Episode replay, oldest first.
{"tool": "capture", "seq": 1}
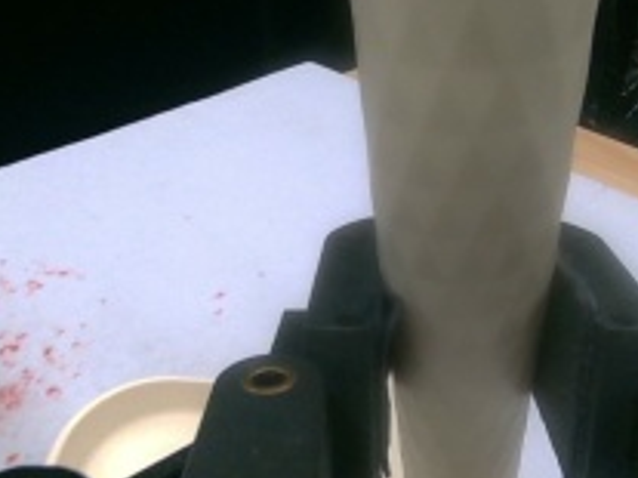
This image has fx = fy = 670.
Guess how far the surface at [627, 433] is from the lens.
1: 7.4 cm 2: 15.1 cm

1

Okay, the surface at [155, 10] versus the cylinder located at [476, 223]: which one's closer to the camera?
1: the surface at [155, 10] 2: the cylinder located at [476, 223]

2

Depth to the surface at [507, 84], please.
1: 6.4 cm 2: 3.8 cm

1

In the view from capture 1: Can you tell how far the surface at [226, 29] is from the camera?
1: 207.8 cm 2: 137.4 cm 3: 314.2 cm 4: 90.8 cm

2

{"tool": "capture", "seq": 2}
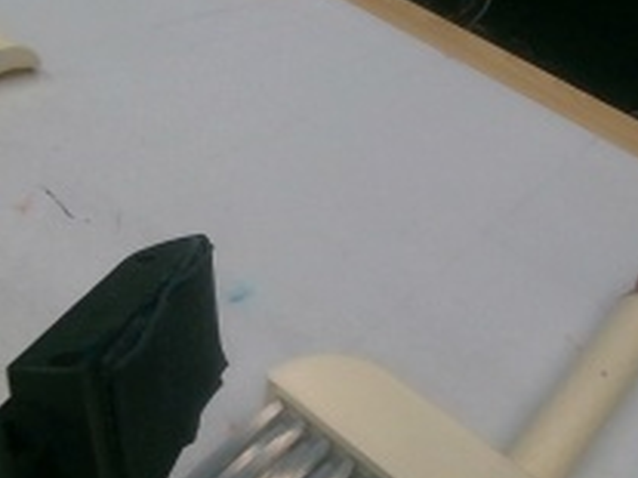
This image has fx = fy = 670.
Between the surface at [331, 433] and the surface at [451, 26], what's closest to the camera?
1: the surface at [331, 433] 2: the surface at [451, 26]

1

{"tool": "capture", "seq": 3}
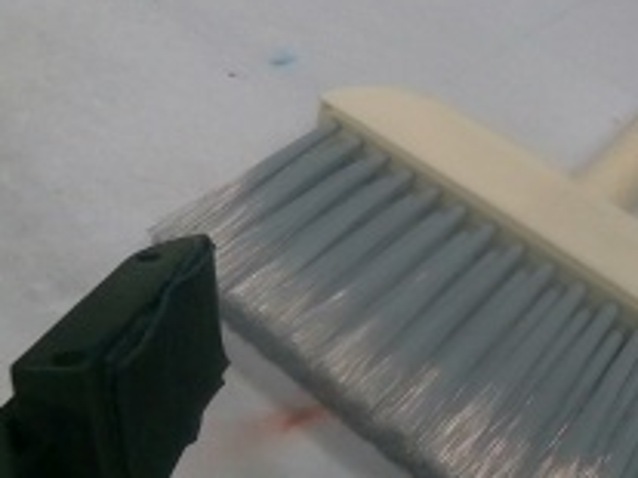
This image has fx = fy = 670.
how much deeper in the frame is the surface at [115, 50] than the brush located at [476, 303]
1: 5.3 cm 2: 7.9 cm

2

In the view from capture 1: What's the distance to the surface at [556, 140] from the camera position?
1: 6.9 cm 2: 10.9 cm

1

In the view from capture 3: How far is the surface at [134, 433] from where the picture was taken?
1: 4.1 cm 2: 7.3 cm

2

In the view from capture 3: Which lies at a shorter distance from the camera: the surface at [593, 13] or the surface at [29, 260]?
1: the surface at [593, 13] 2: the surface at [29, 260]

2

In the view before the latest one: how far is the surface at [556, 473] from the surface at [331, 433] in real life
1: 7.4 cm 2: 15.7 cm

1

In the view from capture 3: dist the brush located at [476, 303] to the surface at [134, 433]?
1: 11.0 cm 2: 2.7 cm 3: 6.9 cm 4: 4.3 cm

1

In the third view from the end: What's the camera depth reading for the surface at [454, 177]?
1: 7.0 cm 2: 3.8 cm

1

